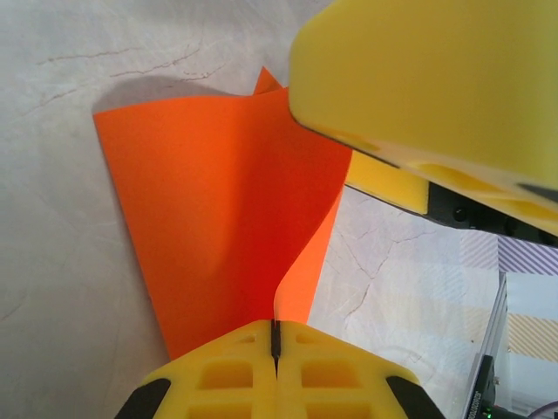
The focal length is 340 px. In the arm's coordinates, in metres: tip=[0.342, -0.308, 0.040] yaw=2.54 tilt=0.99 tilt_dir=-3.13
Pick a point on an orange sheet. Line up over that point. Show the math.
Orange sheet: pixel (229, 189)
Going straight down, the gripper lands at: (240, 330)
Gap right in the picture ≈ -0.004 m
Gap up in the picture ≈ 0.042 m
Picture right, in the arm's axes = (cos(yaw), sin(yaw)) = (cos(2.54), sin(2.54)) = (-0.824, 0.566)
Picture up, in the arm's axes = (-sin(yaw), cos(yaw)) = (-0.566, -0.824)
Move = gap right × picture right + gap up × picture up = -0.004 × (-0.824, 0.566) + 0.042 × (-0.566, -0.824) = (-0.020, -0.037) m
Goal = tip + move = (0.342, -0.308) + (-0.020, -0.037) = (0.322, -0.345) m
Distance to move = √((-0.020)² + (-0.037)²) = 0.042 m
Lined up before moving (within 0.02 m)? 0.042 ≥ 0.02, so no
